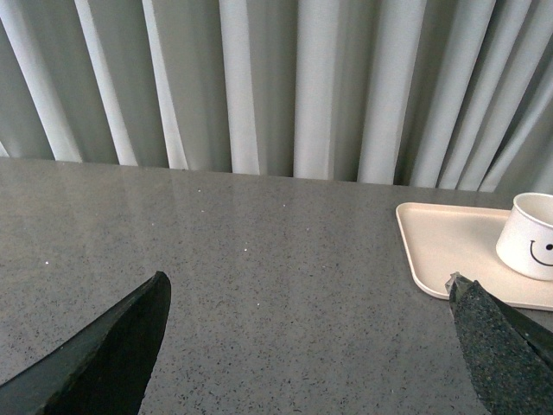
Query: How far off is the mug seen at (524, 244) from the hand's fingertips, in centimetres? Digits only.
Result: 43.6
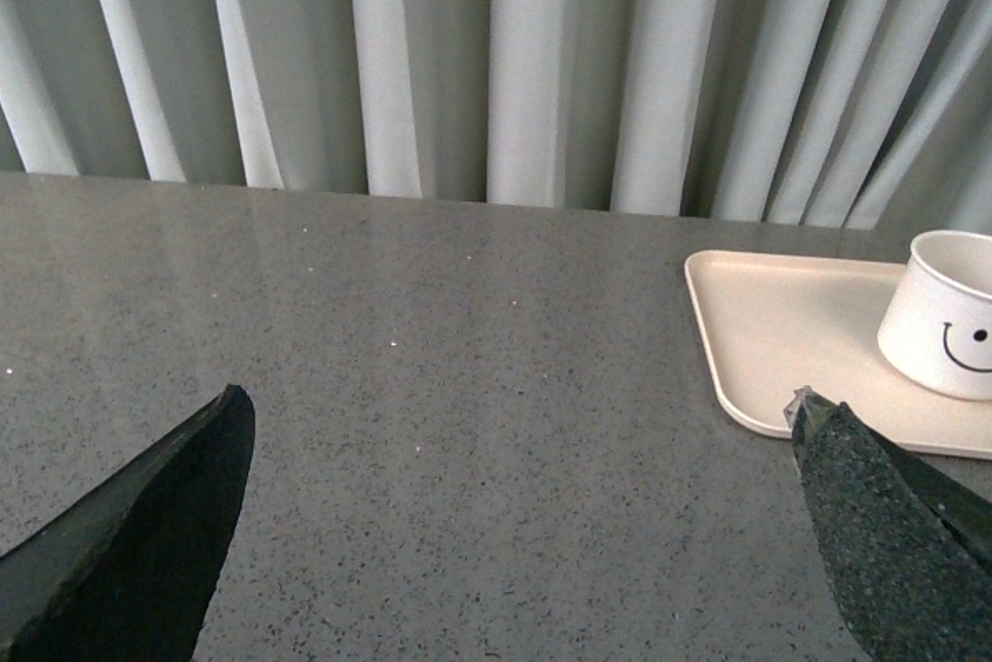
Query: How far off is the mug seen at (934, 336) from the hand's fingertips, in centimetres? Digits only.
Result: 43.7
